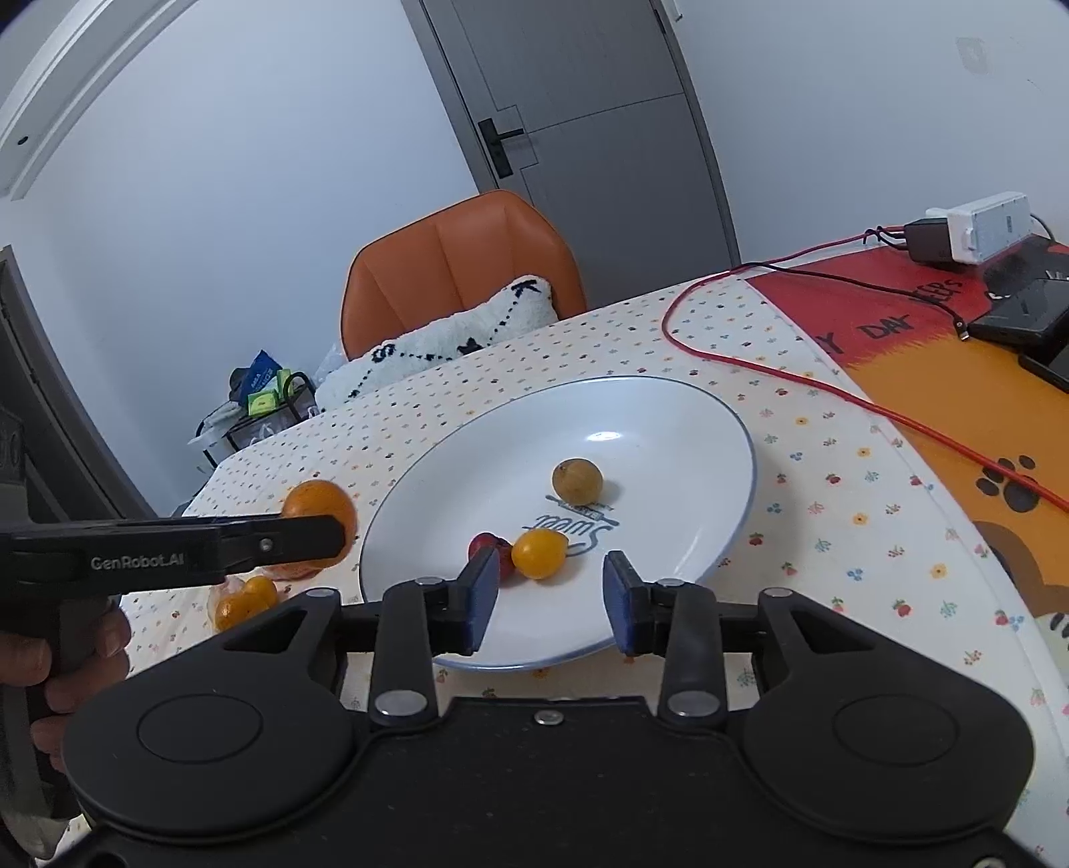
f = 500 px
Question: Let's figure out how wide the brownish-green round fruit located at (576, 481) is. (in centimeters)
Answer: 2.9 centimeters wide.

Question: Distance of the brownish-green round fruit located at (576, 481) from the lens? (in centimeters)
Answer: The depth is 26.9 centimeters.

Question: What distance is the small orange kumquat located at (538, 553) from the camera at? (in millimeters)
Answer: Roughly 234 millimeters from the viewpoint.

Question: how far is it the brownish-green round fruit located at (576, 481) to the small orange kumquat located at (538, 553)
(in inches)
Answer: Estimated: 2.0 inches.

